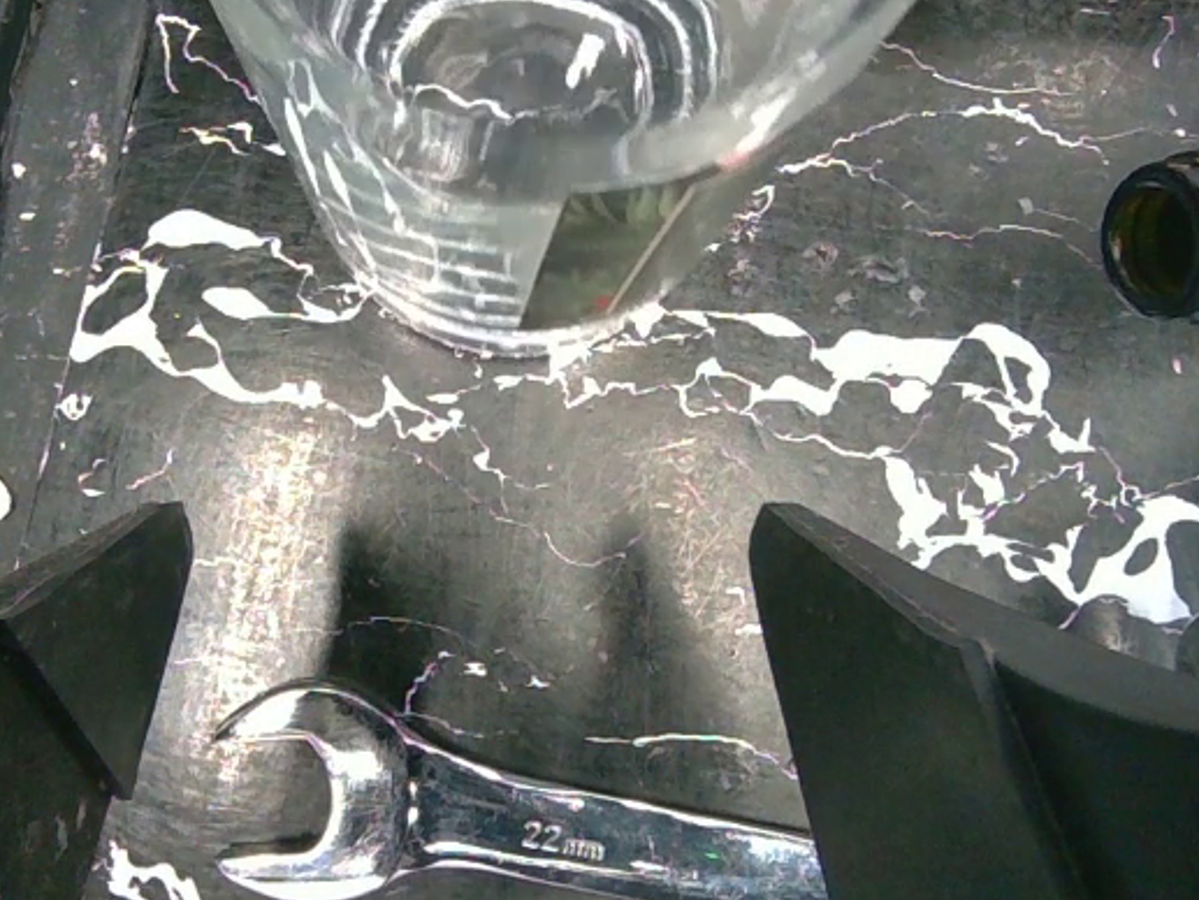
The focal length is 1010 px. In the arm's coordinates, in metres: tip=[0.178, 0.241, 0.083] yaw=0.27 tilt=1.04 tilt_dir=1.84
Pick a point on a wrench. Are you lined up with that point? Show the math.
Wrench: at (425, 810)
Spot straight below the gripper: (468, 533)
Error right in the picture ~ -0.009 m
Error up in the picture ~ -0.057 m
Picture right, in the arm's axes = (cos(yaw), sin(yaw)) = (cos(0.27), sin(0.27)) = (0.964, 0.267)
Picture up, in the arm's axes = (-sin(yaw), cos(yaw)) = (-0.267, 0.964)
Move = error right * picture right + error up * picture up = -0.009 * (0.964, 0.267) + (-0.057) * (-0.267, 0.964) = (0.007, -0.057) m
Goal = tip + move = (0.178, 0.241) + (0.007, -0.057) = (0.185, 0.184) m
Distance to move = sqrt(0.007**2 + (-0.057)**2) = 0.057 m
Lined up (within 0.02 m)? 0.057 >= 0.02, so no
